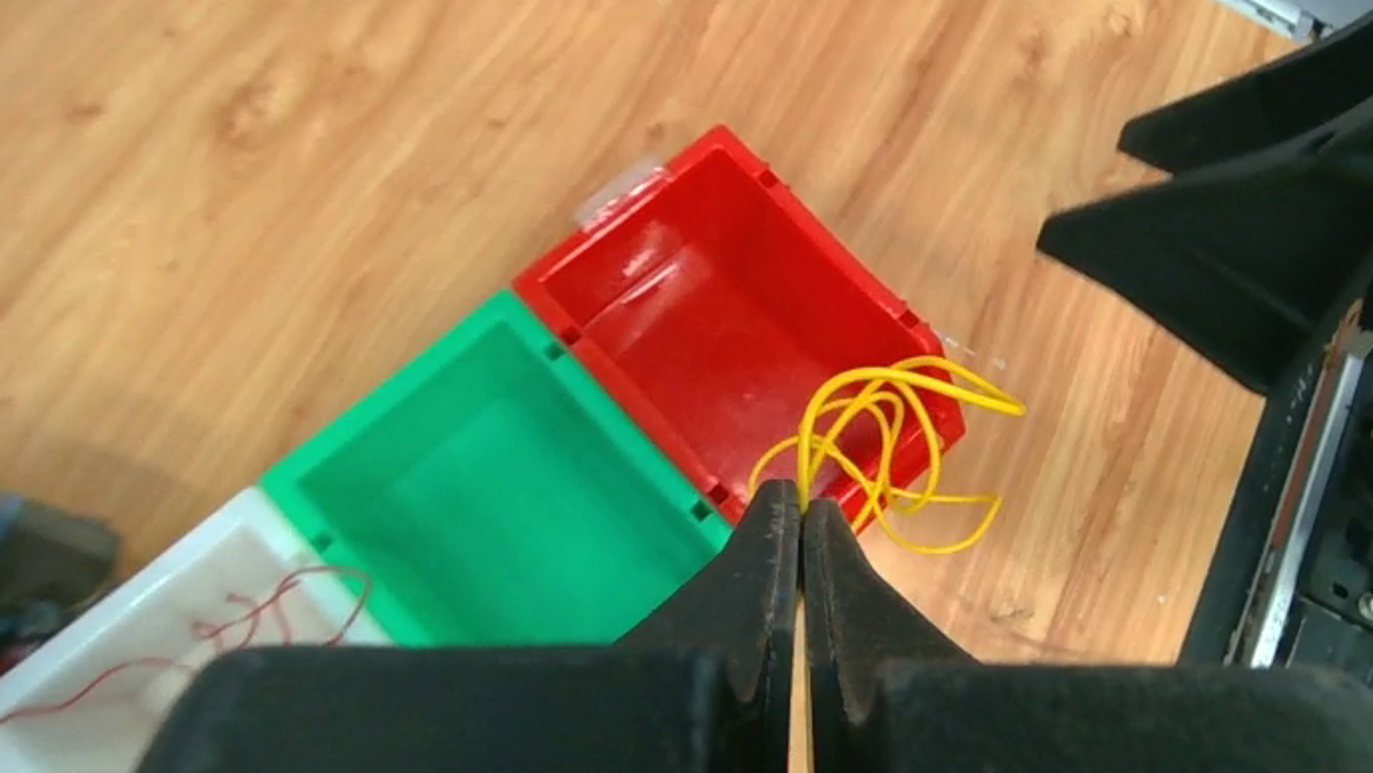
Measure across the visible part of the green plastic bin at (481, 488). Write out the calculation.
Real size ≈ 11.8 cm
Opposite edges: (374, 615), (616, 406)
Size in the image = √((616 − 374)² + (615 − 406)²) = 320 px
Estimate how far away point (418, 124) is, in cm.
44.7
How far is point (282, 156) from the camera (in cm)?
43.3
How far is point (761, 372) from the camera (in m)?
0.439
